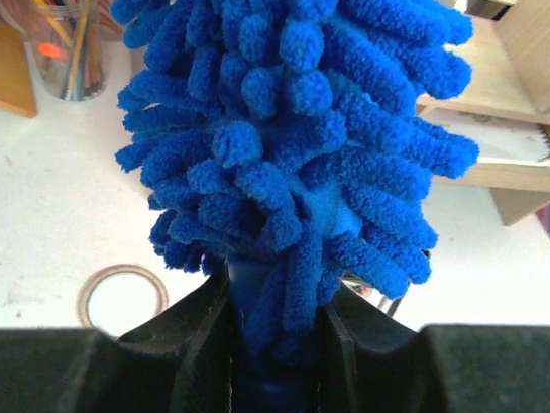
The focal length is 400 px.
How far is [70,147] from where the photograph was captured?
52.2 centimetres

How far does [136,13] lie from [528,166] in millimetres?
600

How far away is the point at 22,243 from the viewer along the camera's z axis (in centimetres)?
44.9

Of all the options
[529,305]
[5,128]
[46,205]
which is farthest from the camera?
[529,305]

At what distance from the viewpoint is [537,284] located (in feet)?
2.057

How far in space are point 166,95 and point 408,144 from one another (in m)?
0.059

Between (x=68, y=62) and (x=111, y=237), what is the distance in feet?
0.781

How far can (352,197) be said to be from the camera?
9.1 centimetres

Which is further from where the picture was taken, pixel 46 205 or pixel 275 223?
pixel 46 205

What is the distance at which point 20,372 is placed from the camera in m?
0.032

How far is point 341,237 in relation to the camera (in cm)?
9.3

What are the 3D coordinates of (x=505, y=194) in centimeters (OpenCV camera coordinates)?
(39.6, -2.1, 67.4)

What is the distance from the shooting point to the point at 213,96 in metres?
0.091

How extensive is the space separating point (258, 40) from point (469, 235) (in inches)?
25.50

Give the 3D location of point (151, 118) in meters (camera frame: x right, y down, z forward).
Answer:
(-0.032, -0.023, 0.105)

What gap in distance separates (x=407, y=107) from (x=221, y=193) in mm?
44

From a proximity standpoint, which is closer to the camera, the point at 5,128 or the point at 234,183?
the point at 234,183

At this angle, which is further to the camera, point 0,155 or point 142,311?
point 0,155

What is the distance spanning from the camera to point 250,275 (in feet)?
0.322

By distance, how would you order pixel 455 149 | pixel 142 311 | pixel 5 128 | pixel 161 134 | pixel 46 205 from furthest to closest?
pixel 5 128 > pixel 46 205 > pixel 142 311 > pixel 161 134 > pixel 455 149

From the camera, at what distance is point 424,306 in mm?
551

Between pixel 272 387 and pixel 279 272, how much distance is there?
31 mm

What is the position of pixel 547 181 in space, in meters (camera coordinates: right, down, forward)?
(0.393, -0.036, 0.564)
